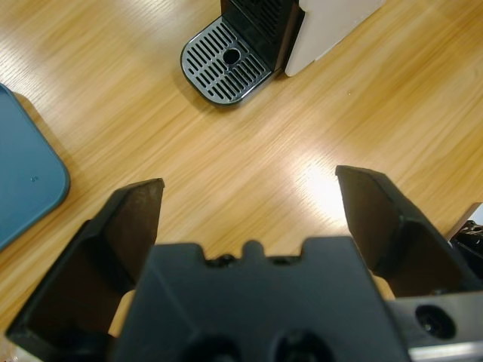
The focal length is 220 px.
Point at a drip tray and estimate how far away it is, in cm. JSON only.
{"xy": [223, 68], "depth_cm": 24.2}
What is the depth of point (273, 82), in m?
0.271
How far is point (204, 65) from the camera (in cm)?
24.2
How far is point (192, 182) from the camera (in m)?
0.259
